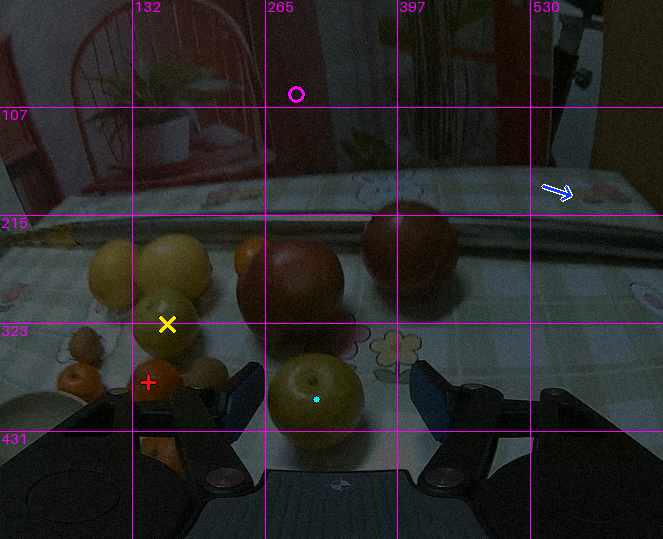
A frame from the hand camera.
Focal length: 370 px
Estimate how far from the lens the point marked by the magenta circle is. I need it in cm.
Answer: 58.5
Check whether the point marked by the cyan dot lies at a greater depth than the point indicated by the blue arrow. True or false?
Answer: false
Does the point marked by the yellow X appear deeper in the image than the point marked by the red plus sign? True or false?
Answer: true
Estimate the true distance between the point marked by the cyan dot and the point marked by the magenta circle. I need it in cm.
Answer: 55.9
